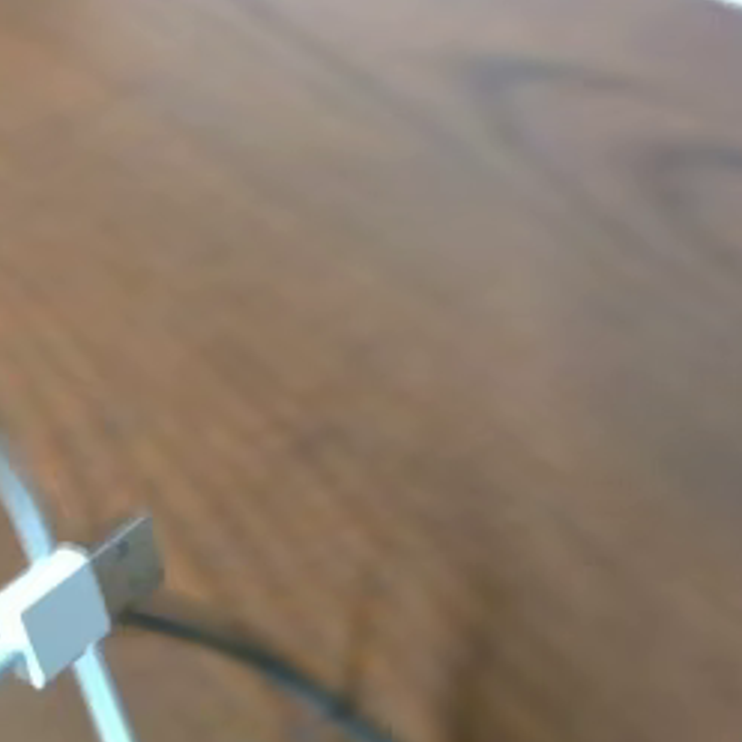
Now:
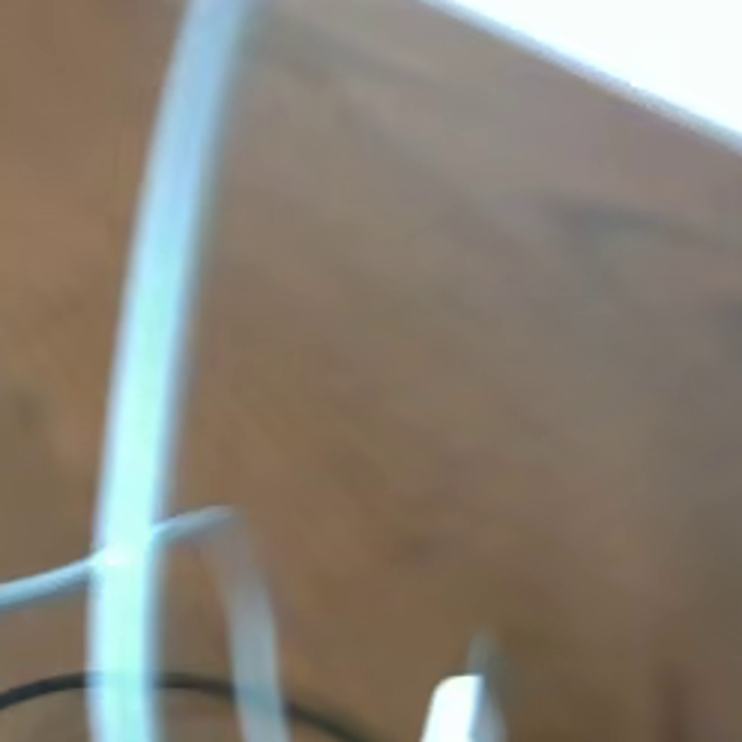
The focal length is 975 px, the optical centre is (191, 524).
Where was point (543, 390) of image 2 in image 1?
[451, 260]
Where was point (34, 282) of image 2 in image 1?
out of view
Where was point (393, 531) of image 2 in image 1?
[292, 425]
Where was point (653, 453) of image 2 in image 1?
[573, 315]
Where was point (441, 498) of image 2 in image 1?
[343, 385]
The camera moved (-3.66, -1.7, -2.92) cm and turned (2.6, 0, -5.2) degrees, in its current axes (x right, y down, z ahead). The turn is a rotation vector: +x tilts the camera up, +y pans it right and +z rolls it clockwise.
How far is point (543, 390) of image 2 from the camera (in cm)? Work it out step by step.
Match in image 1: (451, 260)
Lens distortion: small
Corrected for the turn = (451, 260) rotated by (-2.6, 0, 5.2) degrees = (469, 331)
Parallax in x = 469 - 543 = -74 px
Pixels from centre = 469 - 191 = 278 px
Depth = (focal length * move right - pixels from centre * move ahead) / parallax = (975 * (-3.66) - 278 * (-2.92)) / (-74) = (-3568.5 - (-811.76)) / (-74) = -2756.74 / (-74) = 37.3 cm
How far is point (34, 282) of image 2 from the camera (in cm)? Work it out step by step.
Match in image 1: out of view, so can't triangulate
Depth by eye: about 44.7 cm
